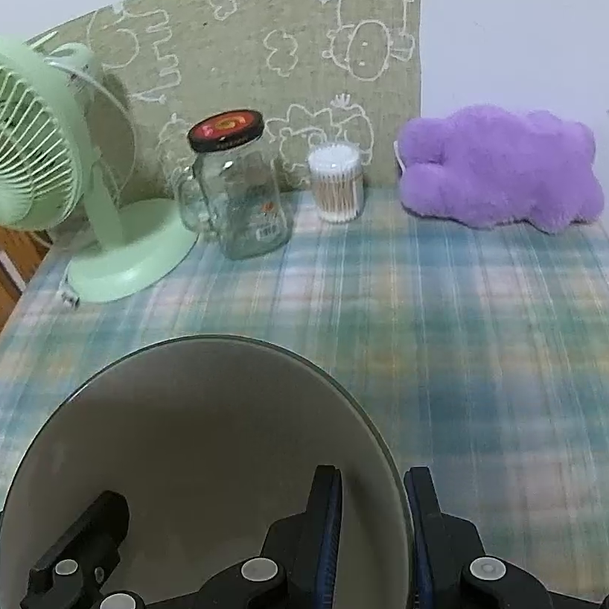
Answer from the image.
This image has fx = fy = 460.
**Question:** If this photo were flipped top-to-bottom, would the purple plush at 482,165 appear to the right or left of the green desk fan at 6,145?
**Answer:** right

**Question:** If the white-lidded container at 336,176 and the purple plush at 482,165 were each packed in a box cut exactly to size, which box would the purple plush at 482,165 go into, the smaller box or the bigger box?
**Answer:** the bigger box

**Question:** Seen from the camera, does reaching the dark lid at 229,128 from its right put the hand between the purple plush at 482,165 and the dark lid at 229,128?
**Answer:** yes

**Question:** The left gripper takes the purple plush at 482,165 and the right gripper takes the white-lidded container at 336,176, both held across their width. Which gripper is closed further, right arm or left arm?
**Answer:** right arm

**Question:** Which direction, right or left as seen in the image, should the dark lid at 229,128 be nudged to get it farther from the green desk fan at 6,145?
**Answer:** right

